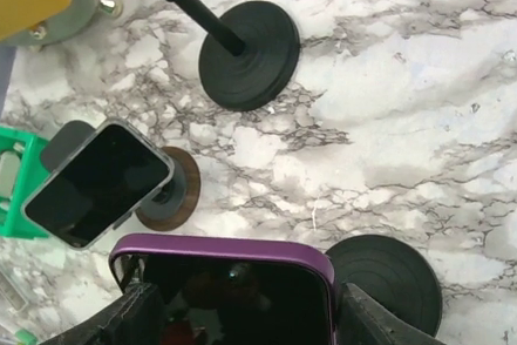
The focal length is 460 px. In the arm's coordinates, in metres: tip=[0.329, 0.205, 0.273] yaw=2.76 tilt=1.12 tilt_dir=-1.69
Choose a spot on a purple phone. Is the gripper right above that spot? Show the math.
Purple phone: at (265, 290)
Spot straight below the gripper: (247, 294)
Gap right in the image ≈ 0.013 m
Gap up in the image ≈ 0.001 m
Image right, in the arm's axes = (cos(yaw), sin(yaw)) = (cos(2.76), sin(2.76)) = (-0.928, 0.372)
Image up, in the arm's axes = (-sin(yaw), cos(yaw)) = (-0.372, -0.928)
Move = gap right × image right + gap up × image up = 0.013 × (-0.928, 0.372) + 0.001 × (-0.372, -0.928) = (-0.012, 0.004) m
Goal = tip + move = (0.329, 0.205) + (-0.012, 0.004) = (0.317, 0.209) m
Length of the move = √((-0.012)² + 0.004²) = 0.013 m
Lined up (within 0.02 m)? 0.013 < 0.02, so yes
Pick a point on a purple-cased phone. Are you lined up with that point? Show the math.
Purple-cased phone: at (137, 243)
Spot straight below the gripper: (247, 294)
Gap right in the image ≈ -0.025 m
Gap up in the image ≈ 0.016 m
Image right, in the arm's axes = (cos(yaw), sin(yaw)) = (cos(2.76), sin(2.76)) = (-0.928, 0.372)
Image up, in the arm's axes = (-sin(yaw), cos(yaw)) = (-0.372, -0.928)
Move = gap right × image right + gap up × image up = -0.025 × (-0.928, 0.372) + 0.016 × (-0.372, -0.928) = (0.017, -0.024) m
Goal = tip + move = (0.329, 0.205) + (0.017, -0.024) = (0.346, 0.181) m
Length of the move = √(0.017² + (-0.024)²) = 0.029 m
Lined up (within 0.02 m)? 0.029 ≥ 0.02, so no
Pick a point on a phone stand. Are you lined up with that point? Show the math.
Phone stand: at (165, 210)
Spot straight below the gripper: (247, 294)
Gap right in the image ≈ -0.247 m
Gap up in the image ≈ 0.108 m
Image right, in the arm's axes = (cos(yaw), sin(yaw)) = (cos(2.76), sin(2.76)) = (-0.928, 0.372)
Image up, in the arm's axes = (-sin(yaw), cos(yaw)) = (-0.372, -0.928)
Move = gap right × image right + gap up × image up = -0.247 × (-0.928, 0.372) + 0.108 × (-0.372, -0.928) = (0.189, -0.192) m
Goal = tip + move = (0.329, 0.205) + (0.189, -0.192) = (0.518, 0.013) m
Length of the move = √(0.189² + (-0.192)²) = 0.269 m
Lined up (within 0.02 m)? 0.269 ≥ 0.02, so no
